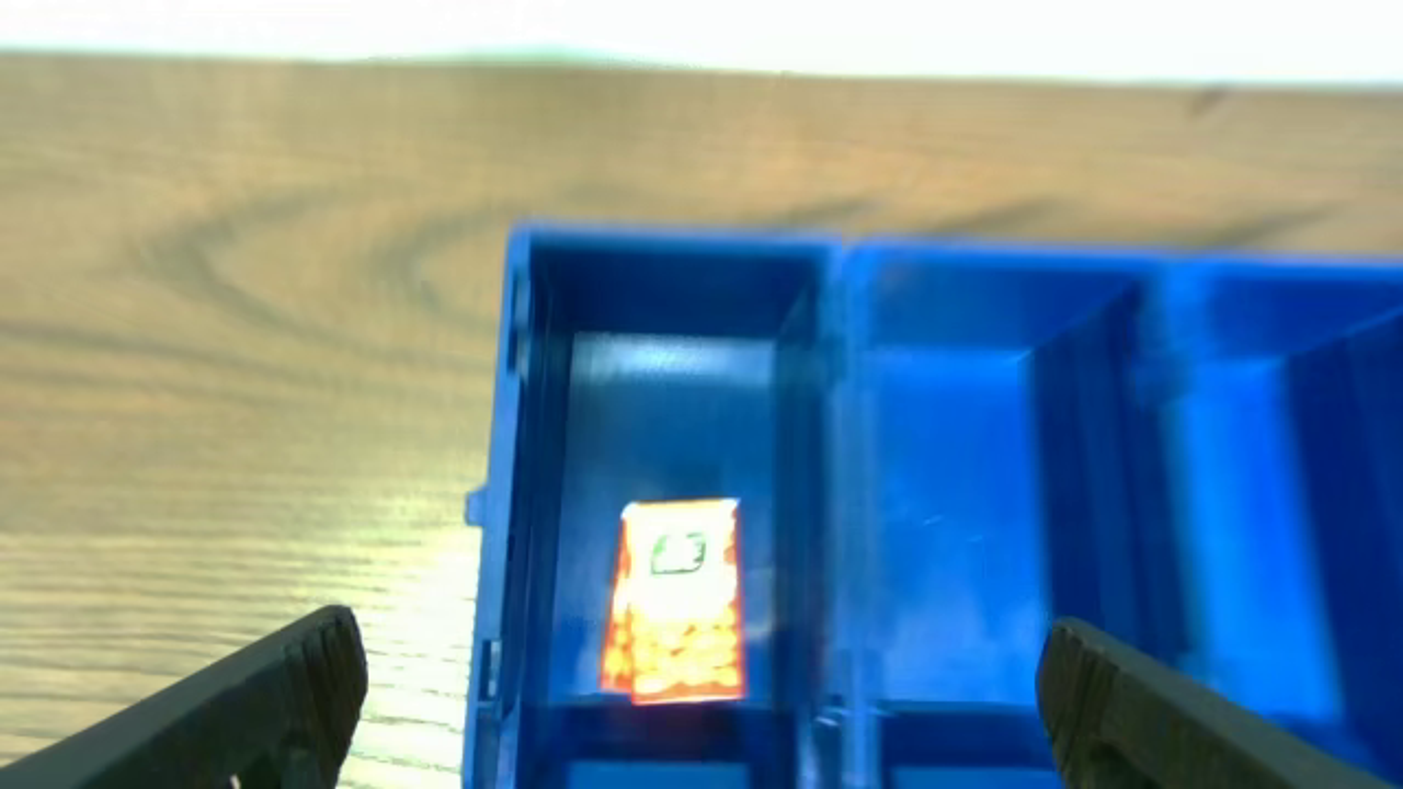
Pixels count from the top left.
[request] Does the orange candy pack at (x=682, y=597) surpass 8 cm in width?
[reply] no
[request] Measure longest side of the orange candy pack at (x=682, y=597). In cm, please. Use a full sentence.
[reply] From one end to the other, the orange candy pack at (x=682, y=597) is roughly 6.0 cm.
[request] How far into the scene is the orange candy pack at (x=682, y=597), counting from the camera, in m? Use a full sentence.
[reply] In camera coordinates, the orange candy pack at (x=682, y=597) has a depth of 0.215 m.
